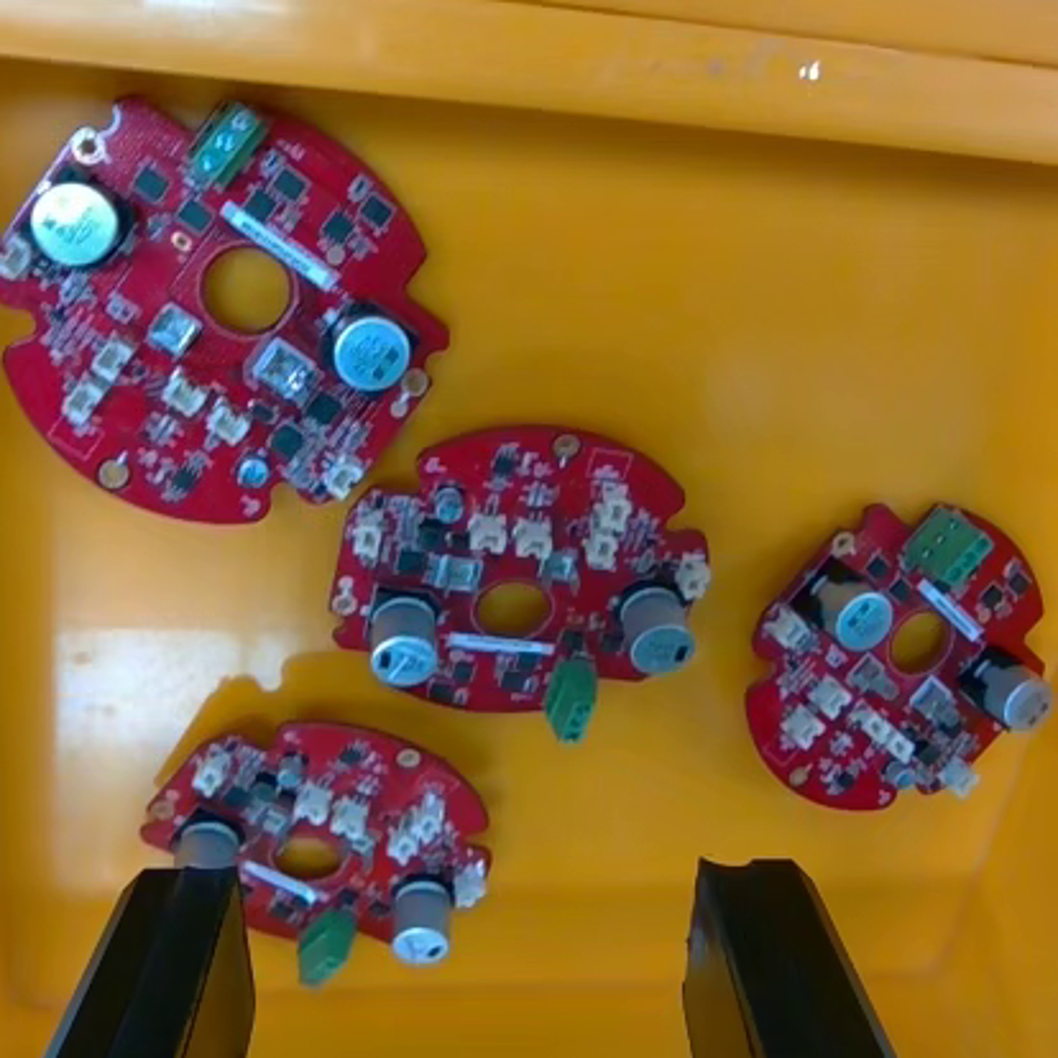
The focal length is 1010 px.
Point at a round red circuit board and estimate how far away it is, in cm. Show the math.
Position in the image: (384, 813)
Edges: (144, 826), (479, 835)
Size in the image = √((479 - 144)² + (835 - 826)²) = 335 px
Real size ≈ 9.0 cm
Distance from the camera = focal length × real size / size in the image = 1010 × 9.0 / 335 = 27.1 cm
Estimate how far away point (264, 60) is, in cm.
14.8
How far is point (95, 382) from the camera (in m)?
0.214
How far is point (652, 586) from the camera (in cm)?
25.3
